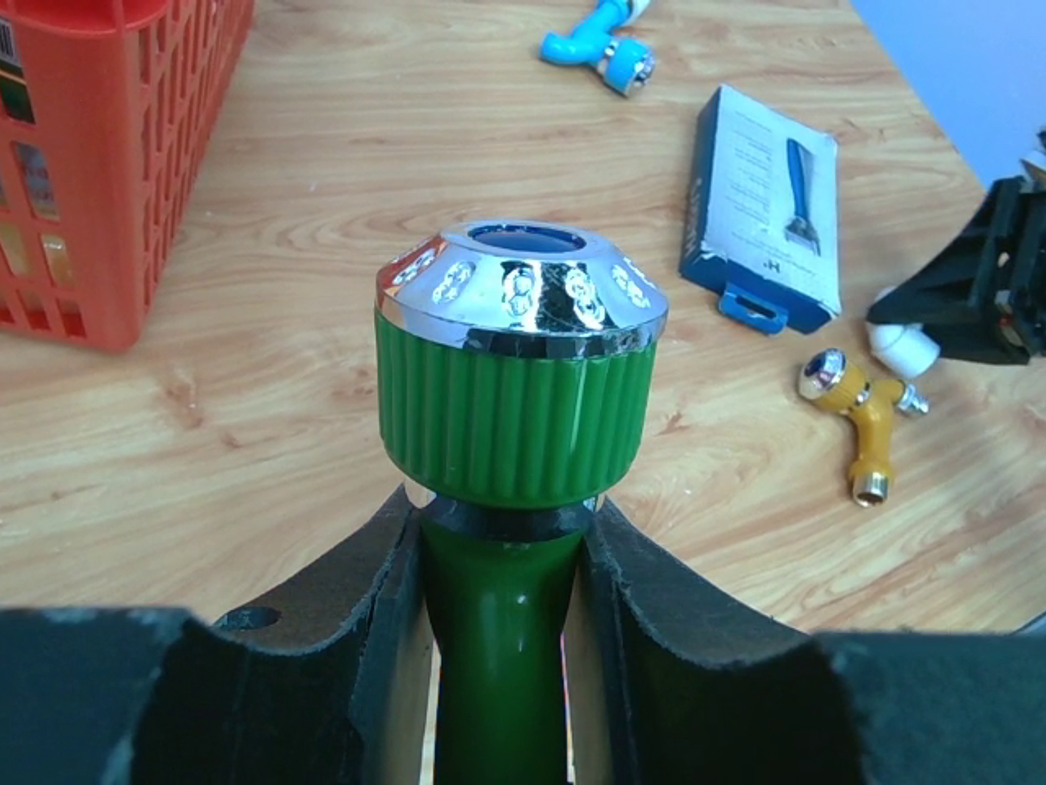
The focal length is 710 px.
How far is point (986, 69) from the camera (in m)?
0.75
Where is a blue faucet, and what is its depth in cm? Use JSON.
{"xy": [618, 56], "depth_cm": 54.7}
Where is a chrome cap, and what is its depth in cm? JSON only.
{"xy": [512, 287], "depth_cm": 7.9}
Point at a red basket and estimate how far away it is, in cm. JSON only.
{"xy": [17, 244], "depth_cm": 25.6}
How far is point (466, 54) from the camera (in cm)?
53.1
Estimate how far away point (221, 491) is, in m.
0.33
